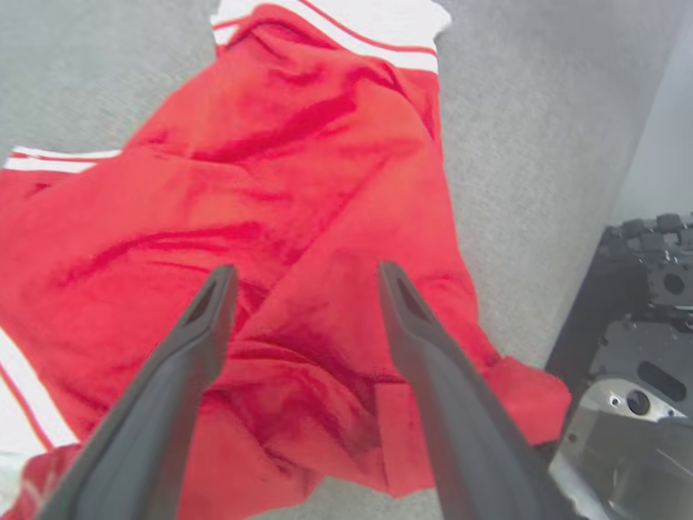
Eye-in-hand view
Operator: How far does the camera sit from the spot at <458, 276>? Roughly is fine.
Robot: 19 cm.
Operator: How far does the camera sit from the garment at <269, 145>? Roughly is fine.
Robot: 19 cm.
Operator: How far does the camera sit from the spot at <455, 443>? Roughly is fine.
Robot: 6 cm.
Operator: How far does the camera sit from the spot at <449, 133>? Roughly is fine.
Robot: 22 cm.
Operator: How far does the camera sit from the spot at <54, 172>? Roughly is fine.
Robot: 18 cm.
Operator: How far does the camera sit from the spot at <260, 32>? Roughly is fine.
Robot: 20 cm.
